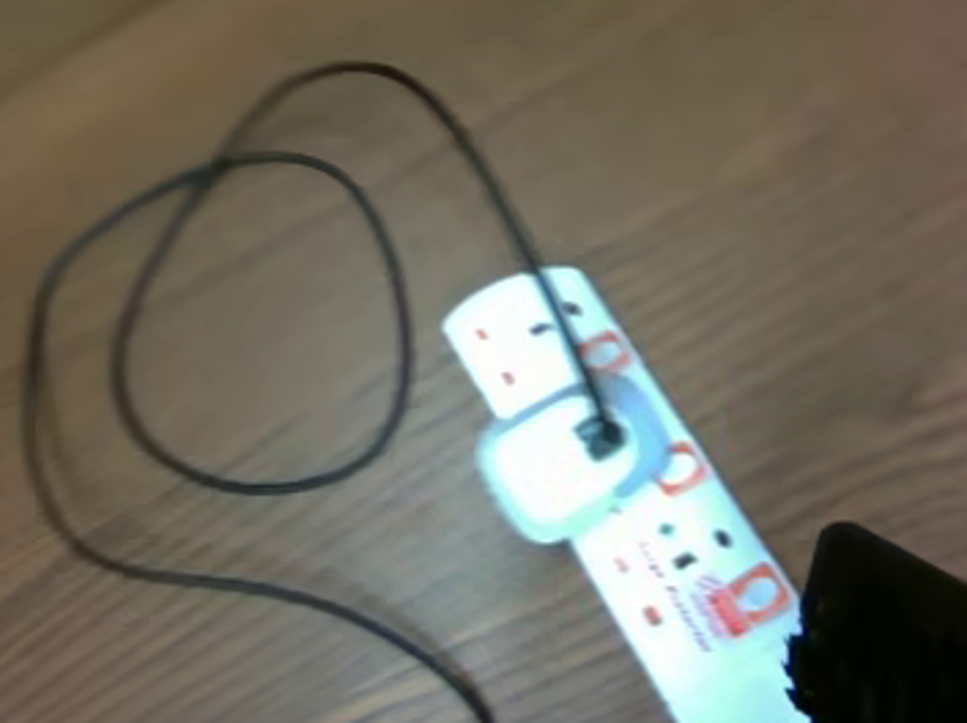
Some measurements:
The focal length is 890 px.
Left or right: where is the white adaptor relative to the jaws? right
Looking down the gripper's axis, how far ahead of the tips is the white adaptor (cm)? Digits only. 20.9
